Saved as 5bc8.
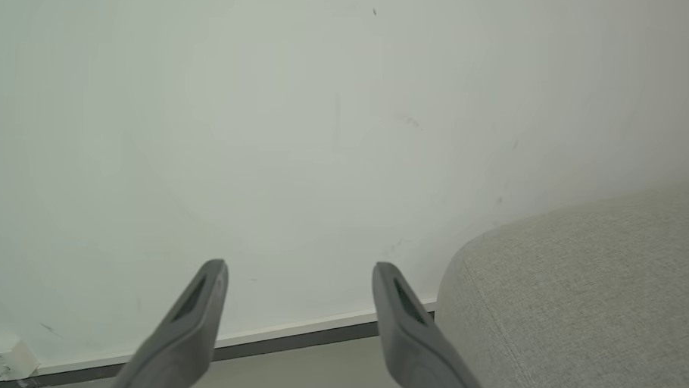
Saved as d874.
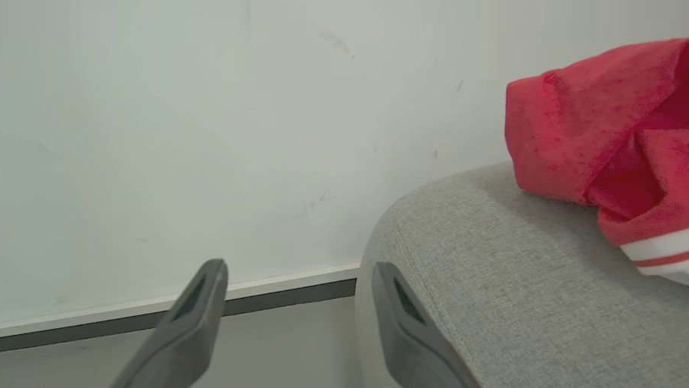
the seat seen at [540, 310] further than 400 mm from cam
no
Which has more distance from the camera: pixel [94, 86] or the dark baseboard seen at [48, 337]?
dark baseboard seen at [48, 337]
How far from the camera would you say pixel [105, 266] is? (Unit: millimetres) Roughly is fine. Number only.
582
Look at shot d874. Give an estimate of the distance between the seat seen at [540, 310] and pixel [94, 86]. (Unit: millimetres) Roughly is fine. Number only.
546
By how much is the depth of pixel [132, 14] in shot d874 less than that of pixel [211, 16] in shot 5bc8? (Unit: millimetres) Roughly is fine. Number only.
127
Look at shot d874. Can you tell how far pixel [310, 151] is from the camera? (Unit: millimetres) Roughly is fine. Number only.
553
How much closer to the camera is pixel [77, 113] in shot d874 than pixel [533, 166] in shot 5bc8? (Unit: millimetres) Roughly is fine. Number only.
179
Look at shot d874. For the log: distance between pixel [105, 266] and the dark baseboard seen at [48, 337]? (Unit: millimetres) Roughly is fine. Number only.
235
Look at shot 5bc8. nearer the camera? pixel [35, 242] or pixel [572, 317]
pixel [572, 317]
